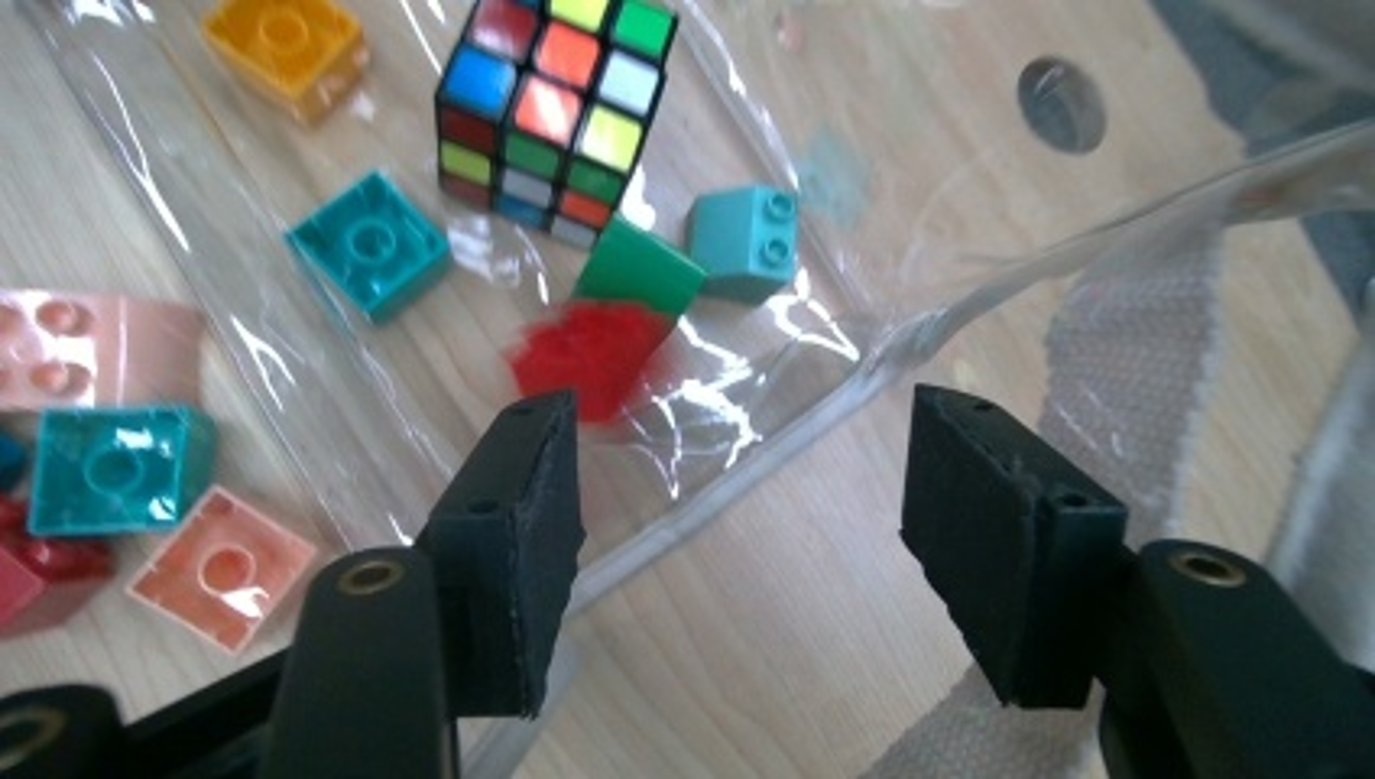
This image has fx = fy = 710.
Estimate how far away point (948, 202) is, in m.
0.290
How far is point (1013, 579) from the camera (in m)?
0.072
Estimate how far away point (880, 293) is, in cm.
27.3
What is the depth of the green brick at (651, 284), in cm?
21.9
